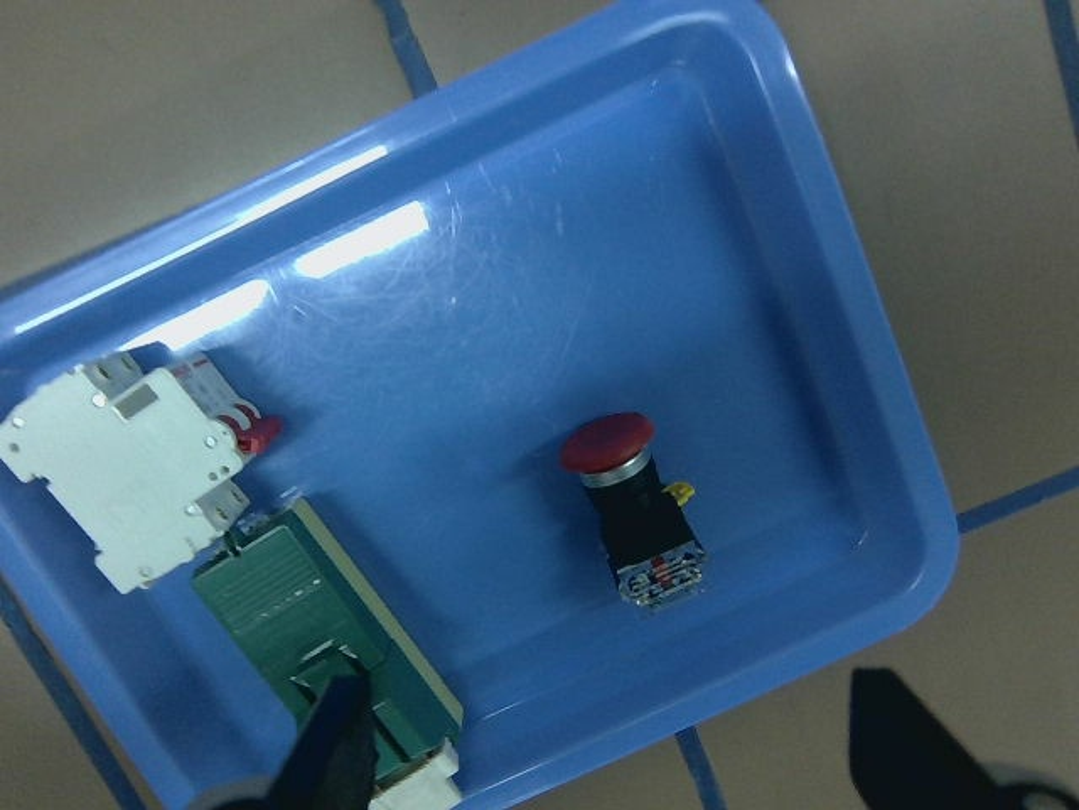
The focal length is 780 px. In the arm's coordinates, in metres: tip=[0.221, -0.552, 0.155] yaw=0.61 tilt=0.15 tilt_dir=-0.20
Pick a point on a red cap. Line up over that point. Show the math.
Red cap: at (601, 446)
Where the gripper would land: (535, 461)
Error right in the picture ~ 0.022 m
Error up in the picture ~ 0.014 m
Picture right, in the arm's axes = (cos(yaw), sin(yaw)) = (cos(0.61), sin(0.61)) = (0.820, 0.573)
Picture up, in the arm's axes = (-sin(yaw), cos(yaw)) = (-0.573, 0.820)
Move = error right * picture right + error up * picture up = 0.022 * (0.820, 0.573) + 0.014 * (-0.573, 0.820) = (0.010, 0.024) m
New position = tip + move = (0.221, -0.552) + (0.010, 0.024) = (0.231, -0.528) m
Distance to move = sqrt(0.010**2 + 0.024**2) = 0.026 m
Already lined up (within 0.02 m)? 0.026 >= 0.02, so no
